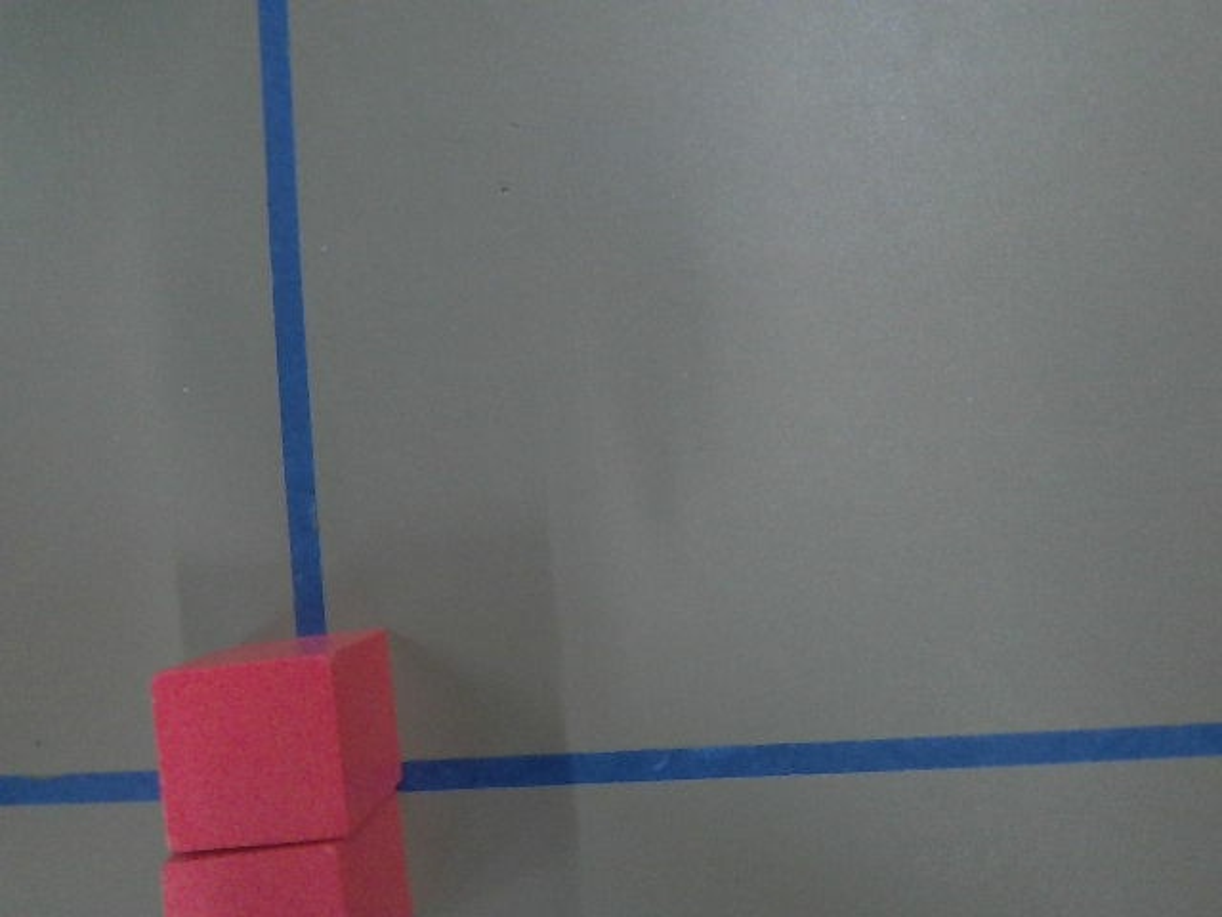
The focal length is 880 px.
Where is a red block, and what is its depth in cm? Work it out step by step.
Location: (277, 736)
Opposite edges: (158, 757), (395, 729)
Apparent span = sqrt((395 - 158)^2 + (757 - 729)^2) = 239 px
Physical span: about 6.7 cm
Depth = focal length * physical span / apparent span = 880 * 6.7 / 239 = 24.7 cm
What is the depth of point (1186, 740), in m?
0.268
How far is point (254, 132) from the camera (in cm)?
29.5
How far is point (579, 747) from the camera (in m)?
0.281
